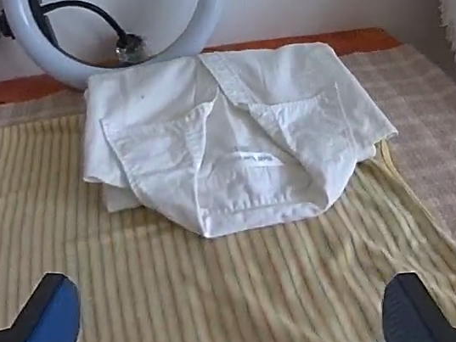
- What's the camera depth reading for the garment at (233,140)?
- 17.2 inches
- Confirm or deny: the garment at (233,140) is wider than 7 inches. Answer yes or no.
- Yes
